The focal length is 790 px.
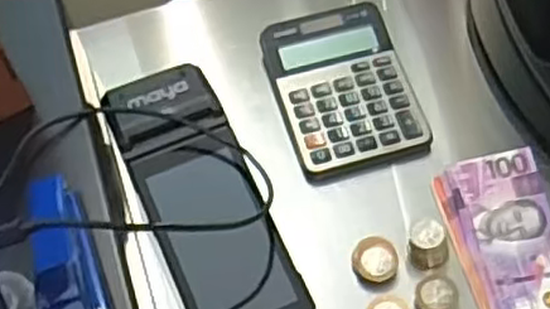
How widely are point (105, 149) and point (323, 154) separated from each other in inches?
6.43

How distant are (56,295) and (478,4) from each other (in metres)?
0.422

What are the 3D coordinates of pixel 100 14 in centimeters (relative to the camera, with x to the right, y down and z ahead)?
(-16.9, -13.7, 79.0)

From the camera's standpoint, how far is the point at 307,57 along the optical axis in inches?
25.81

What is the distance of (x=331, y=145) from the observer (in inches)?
23.86

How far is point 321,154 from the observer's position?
1.983ft

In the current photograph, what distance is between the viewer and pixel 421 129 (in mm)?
608

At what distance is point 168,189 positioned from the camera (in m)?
0.565

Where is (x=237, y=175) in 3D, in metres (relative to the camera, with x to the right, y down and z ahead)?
(-0.026, 0.016, 0.576)

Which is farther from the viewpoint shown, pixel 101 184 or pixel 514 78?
pixel 514 78

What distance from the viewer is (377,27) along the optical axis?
0.661 meters

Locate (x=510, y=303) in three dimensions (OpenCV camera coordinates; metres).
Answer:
(0.161, 0.102, 0.528)

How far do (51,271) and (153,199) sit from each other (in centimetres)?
14.4

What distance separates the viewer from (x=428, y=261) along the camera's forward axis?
0.561 metres

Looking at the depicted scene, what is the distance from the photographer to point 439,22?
3.313 ft

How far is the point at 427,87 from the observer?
1019 millimetres

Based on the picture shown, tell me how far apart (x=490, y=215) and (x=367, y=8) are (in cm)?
21.1

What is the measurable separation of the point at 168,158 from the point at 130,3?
0.290 metres

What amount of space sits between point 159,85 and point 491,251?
275mm
